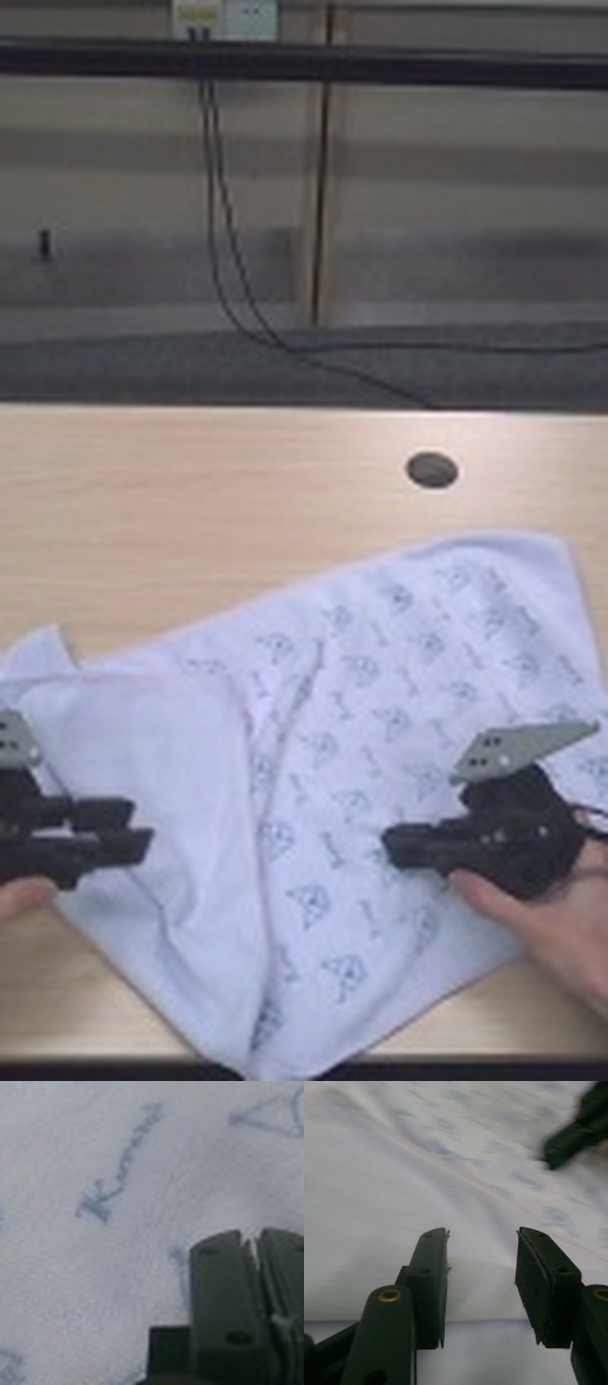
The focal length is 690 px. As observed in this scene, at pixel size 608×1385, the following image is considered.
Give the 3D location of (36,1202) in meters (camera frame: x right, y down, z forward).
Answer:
(-0.022, -0.006, 0.136)

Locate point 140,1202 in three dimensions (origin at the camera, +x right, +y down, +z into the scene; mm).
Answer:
(-2, -6, 128)

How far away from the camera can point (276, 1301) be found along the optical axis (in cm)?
8.8

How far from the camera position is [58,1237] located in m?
0.129

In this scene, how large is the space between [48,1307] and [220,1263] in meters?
0.037

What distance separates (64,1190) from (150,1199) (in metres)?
0.019

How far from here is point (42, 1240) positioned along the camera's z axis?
0.130 metres

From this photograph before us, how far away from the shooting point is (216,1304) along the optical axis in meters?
0.086

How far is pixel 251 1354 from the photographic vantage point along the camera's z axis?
0.249 feet

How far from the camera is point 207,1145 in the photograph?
0.131 m

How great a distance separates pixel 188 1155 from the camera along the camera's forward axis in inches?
5.16

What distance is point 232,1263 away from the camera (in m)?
0.097

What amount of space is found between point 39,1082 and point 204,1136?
5.0 centimetres

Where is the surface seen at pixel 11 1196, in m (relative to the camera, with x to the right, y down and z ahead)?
(-0.028, -0.007, 0.140)

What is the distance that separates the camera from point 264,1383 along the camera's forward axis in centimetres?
7.7
